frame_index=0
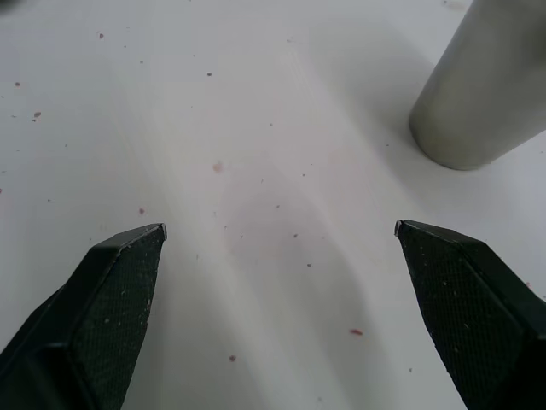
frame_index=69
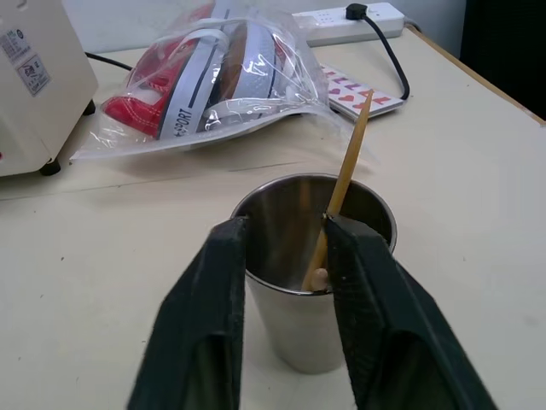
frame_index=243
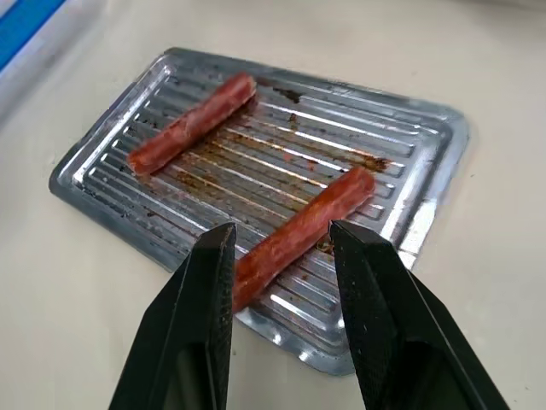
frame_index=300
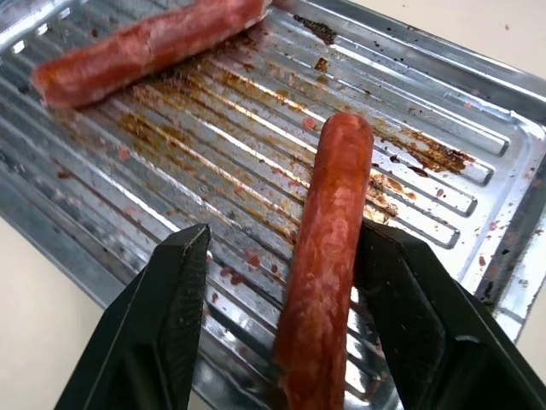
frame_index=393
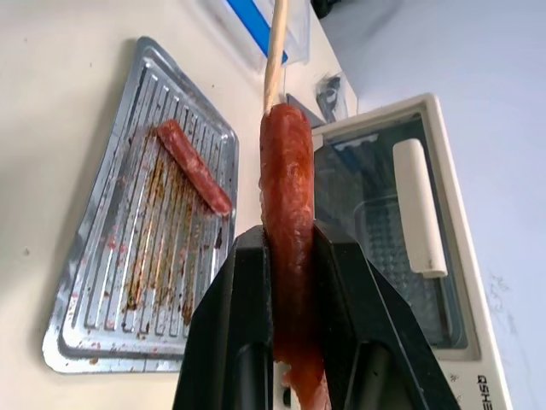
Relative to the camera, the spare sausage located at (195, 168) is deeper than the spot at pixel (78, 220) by 2.4 in.
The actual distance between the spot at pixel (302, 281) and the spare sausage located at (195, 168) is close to 7.7 in.
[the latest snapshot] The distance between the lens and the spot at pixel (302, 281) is 3.0 in.
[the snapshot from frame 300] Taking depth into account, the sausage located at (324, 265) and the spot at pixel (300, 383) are 1.1 in apart.
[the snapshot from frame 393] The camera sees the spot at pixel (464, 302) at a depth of 11.0 in.
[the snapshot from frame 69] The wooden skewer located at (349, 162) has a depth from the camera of 5.3 in.
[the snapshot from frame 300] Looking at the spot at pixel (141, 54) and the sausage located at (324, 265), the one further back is the spot at pixel (141, 54).
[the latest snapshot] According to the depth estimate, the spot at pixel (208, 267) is 10.7 in from the camera.
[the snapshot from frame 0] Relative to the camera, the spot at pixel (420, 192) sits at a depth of 6.3 in.
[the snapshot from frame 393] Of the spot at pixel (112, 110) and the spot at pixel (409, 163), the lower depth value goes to the spot at pixel (112, 110).
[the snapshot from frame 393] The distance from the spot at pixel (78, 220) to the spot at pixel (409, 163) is 10.6 in.
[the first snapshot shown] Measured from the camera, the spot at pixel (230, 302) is 5.3 in away.
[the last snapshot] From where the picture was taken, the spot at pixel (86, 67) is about 8.6 in away.
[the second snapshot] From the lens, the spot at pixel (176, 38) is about 13.2 in away.
